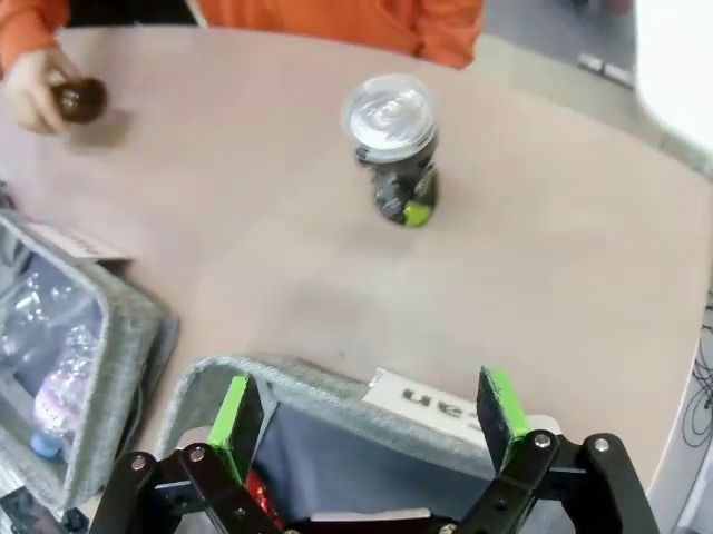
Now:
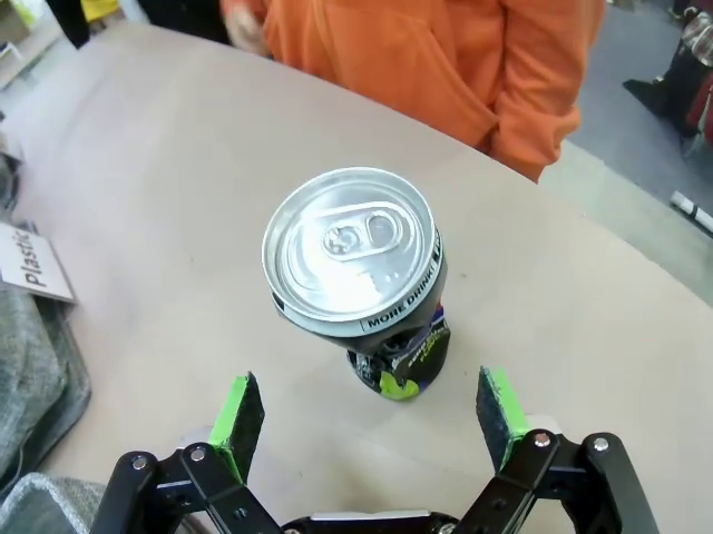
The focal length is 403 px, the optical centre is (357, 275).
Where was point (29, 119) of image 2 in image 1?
out of view
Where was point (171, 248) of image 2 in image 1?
[206, 186]
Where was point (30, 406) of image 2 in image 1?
[143, 341]
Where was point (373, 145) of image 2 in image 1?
[337, 70]
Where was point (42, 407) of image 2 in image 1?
[150, 341]
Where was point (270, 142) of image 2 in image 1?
[254, 88]
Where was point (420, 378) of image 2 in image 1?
[429, 205]
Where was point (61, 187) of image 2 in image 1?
[67, 183]
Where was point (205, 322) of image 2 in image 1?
[260, 225]
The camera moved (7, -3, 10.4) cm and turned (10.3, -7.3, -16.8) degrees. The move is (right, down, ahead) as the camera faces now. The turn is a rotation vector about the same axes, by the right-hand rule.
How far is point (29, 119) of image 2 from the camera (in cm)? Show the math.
In image 1: out of view, so can't triangulate
Depth by eye ≈ 51.3 cm
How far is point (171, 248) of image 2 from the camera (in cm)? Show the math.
In image 1: (206, 186)
Lens distortion: too large to triangulate
Depth by eye ≈ 30.0 cm
